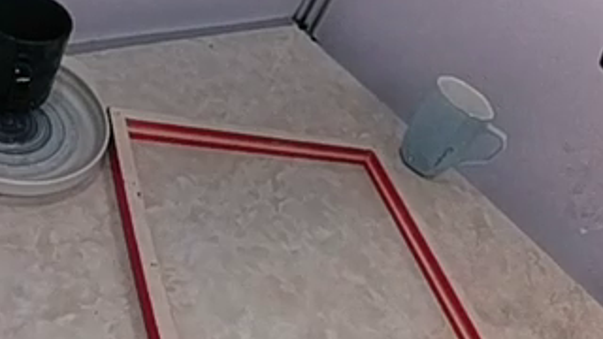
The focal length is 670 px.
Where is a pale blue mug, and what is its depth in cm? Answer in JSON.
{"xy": [447, 130], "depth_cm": 78.2}
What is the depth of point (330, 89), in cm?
90.5
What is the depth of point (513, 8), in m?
0.877
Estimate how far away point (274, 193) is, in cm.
67.4
